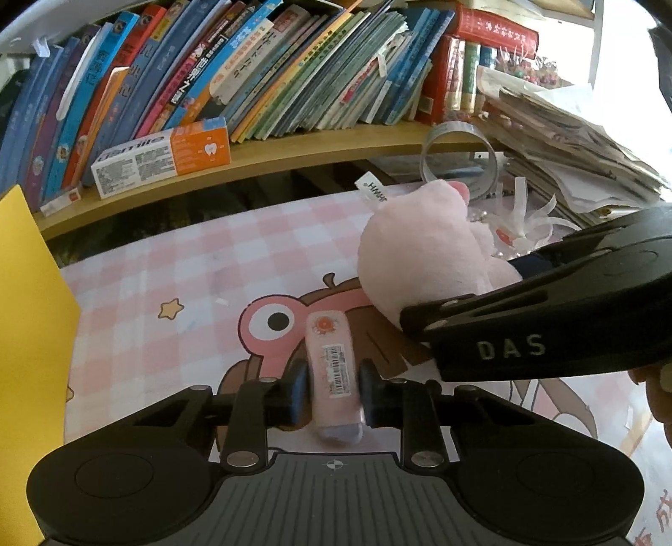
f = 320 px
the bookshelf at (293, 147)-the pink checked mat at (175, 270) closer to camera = The pink checked mat
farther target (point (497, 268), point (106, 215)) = Point (106, 215)
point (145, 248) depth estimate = 253 millimeters
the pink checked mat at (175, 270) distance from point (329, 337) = 151 millimeters
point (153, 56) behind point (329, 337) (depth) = 71 millimeters
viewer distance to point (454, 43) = 326 millimeters
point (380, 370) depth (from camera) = 170 millimeters
